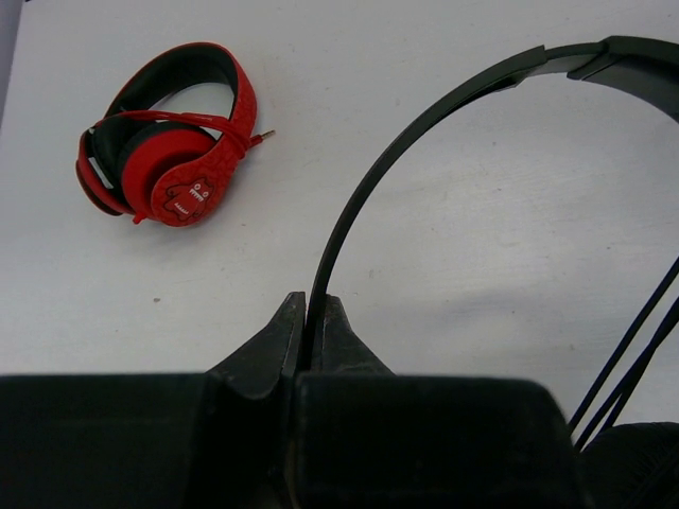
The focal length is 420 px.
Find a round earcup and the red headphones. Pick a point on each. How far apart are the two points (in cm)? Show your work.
Round earcup: pixel (163, 145), depth ≈ 31.8 cm
Red headphones: pixel (142, 167), depth ≈ 31.6 cm
Offset across the image ≈ 2.3 cm
Depth offset = 31.8 - 31.6 = 0.2 cm
Straight-line distance = √(offset across the image² + depth offset²) = √(2.3² + 0.2²) = 2.3 cm
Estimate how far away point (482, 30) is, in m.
0.351
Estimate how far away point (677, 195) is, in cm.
27.6
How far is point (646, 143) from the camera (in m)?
0.290
